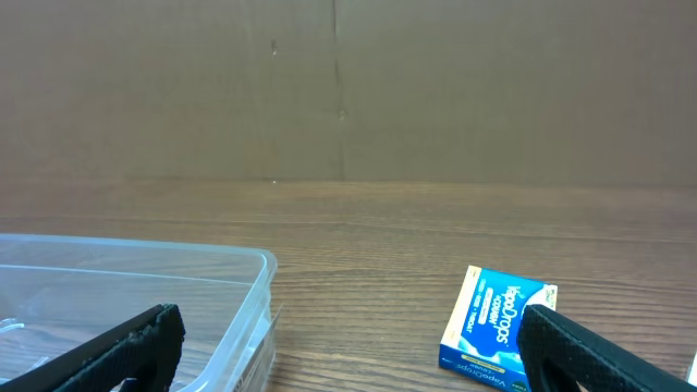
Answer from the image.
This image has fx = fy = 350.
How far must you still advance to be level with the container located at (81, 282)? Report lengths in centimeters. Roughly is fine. 19
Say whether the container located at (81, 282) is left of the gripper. yes
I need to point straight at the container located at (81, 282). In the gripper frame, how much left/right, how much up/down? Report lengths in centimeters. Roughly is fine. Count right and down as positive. -25, 14
